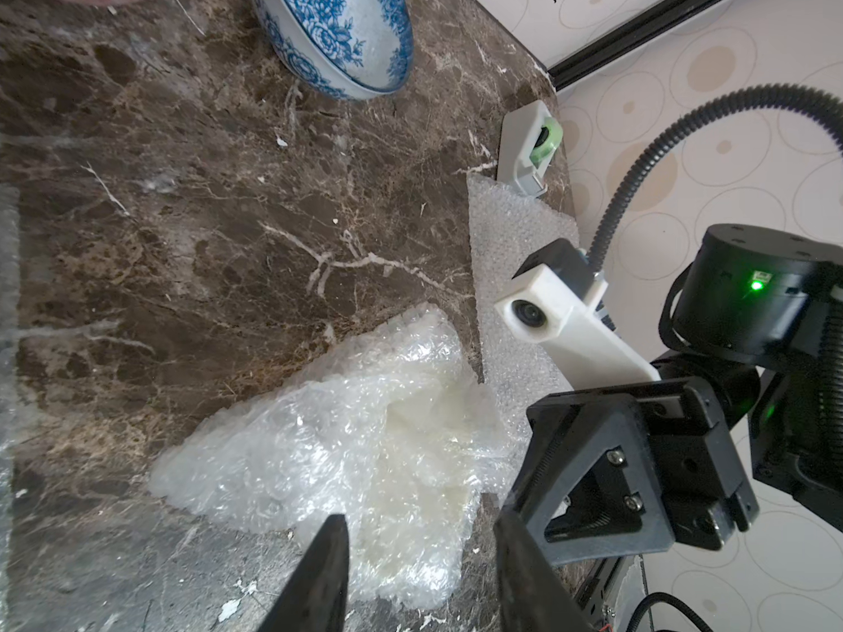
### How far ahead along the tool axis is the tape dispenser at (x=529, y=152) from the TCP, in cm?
42.6cm

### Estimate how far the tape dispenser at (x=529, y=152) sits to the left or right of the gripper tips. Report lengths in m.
right: 0.132m

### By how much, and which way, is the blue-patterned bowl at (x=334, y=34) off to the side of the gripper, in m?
left: 0.061m

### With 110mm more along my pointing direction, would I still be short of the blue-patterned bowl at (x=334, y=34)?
yes

